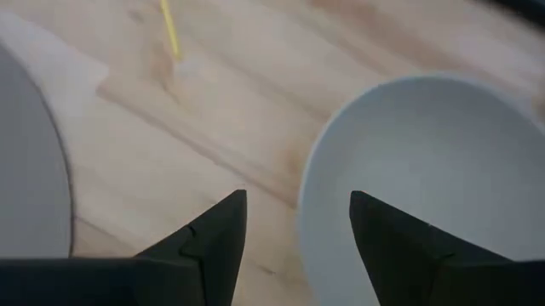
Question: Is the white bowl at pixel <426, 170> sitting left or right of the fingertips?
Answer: Right

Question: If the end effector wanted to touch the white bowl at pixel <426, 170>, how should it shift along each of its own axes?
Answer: Right 10.0 cm, down 2.6 cm, forward 8.9 cm

